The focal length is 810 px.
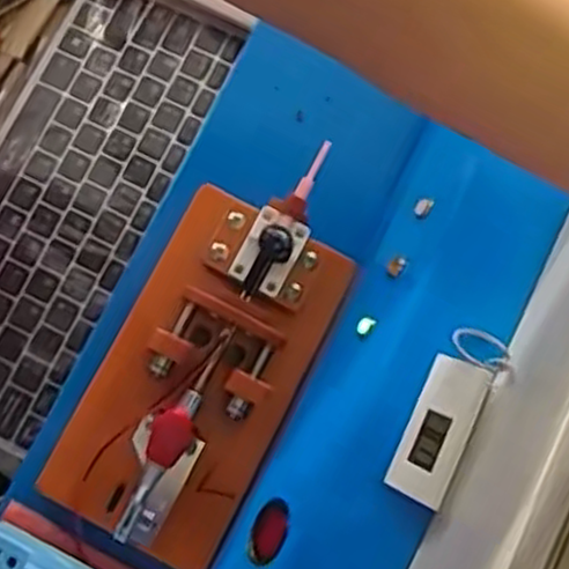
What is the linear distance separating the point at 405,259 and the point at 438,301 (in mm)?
25

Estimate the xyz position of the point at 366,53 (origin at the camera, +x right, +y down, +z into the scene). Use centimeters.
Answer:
(2.8, -7.8, 26.9)

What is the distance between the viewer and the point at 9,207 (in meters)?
0.465

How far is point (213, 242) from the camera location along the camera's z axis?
39.3 cm

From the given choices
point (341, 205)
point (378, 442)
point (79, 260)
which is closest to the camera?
point (378, 442)

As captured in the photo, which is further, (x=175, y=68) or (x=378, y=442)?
(x=175, y=68)

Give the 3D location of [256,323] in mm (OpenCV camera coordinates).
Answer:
(-13, 17, 374)

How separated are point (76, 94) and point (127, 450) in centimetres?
21.9

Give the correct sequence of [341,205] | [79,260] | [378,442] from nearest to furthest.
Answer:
[378,442] → [341,205] → [79,260]

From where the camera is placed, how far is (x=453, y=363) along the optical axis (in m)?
0.333

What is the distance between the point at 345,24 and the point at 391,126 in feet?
0.516

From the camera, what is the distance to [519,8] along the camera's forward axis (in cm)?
24.3

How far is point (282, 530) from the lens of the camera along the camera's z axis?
0.348m

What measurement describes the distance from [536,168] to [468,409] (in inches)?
3.99

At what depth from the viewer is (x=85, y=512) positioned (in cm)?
38.4

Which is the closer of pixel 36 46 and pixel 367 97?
pixel 367 97

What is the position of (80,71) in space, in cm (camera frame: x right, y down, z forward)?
(-12.5, -13.1, 47.8)

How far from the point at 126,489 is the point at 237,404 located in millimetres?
70

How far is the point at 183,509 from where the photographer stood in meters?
0.388

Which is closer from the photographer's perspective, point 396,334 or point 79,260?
point 396,334

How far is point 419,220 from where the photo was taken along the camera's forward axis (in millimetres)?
369

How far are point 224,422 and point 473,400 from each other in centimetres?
12.3

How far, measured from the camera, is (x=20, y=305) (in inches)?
18.03
